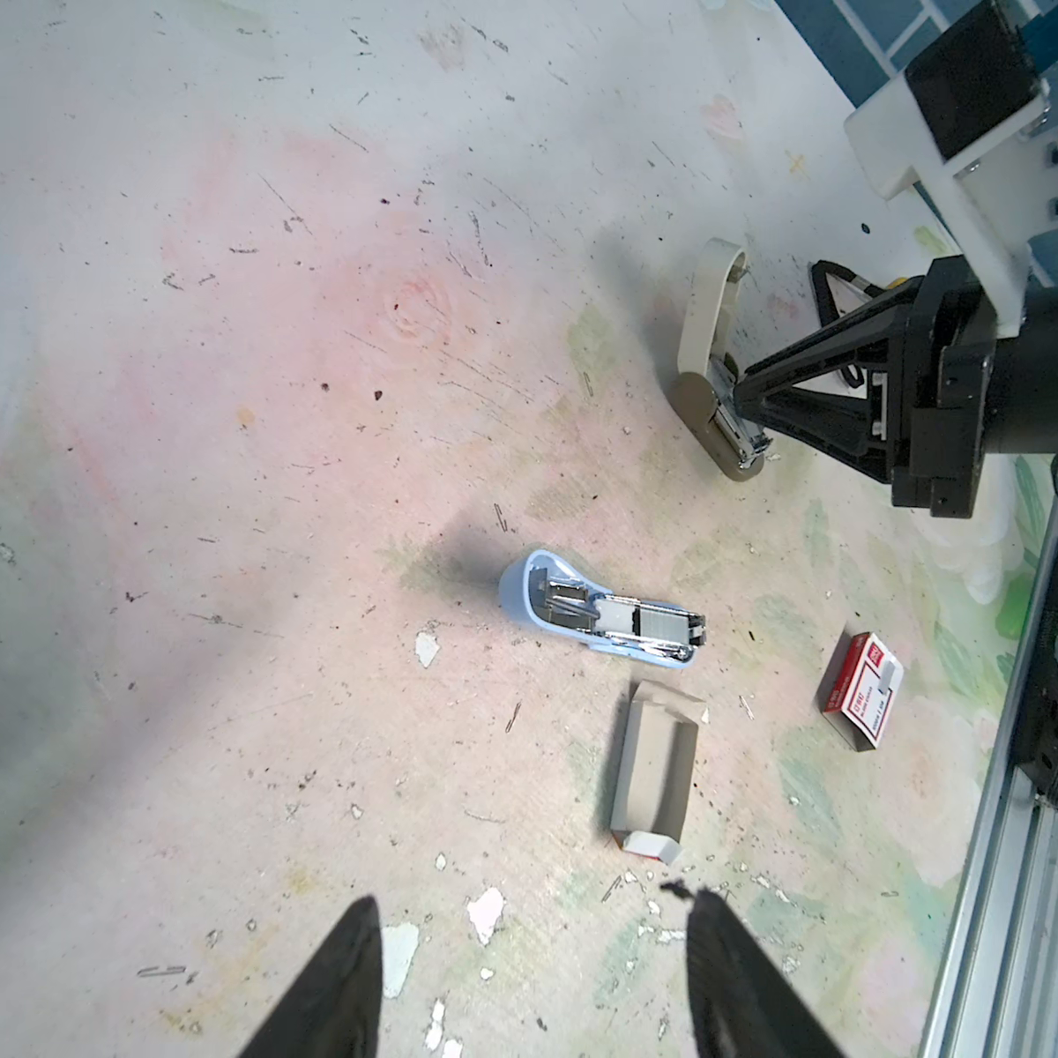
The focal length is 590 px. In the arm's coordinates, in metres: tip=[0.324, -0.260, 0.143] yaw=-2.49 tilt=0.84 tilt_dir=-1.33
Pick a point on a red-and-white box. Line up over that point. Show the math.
Red-and-white box: at (868, 681)
Spot straight below the gripper: (373, 838)
Offset right in the picture ≈ 0.251 m
Offset up in the picture ≈ 0.060 m
Picture right, in the arm's axes = (cos(yaw), sin(yaw)) = (cos(-2.49), sin(-2.49)) = (-0.795, -0.606)
Picture up, in the arm's axes = (-sin(yaw), cos(yaw)) = (0.606, -0.795)
Move = offset right * picture right + offset up * picture up = 0.251 * (-0.795, -0.606) + 0.060 * (0.606, -0.795) = (-0.163, -0.200) m
Target = tip + move = (0.324, -0.260) + (-0.163, -0.200) = (0.161, -0.460) m
Distance to move = sqrt((-0.163)^2 + (-0.200)^2) = 0.258 m
Lined up already (within 0.02 m)? 0.258 >= 0.02, so no
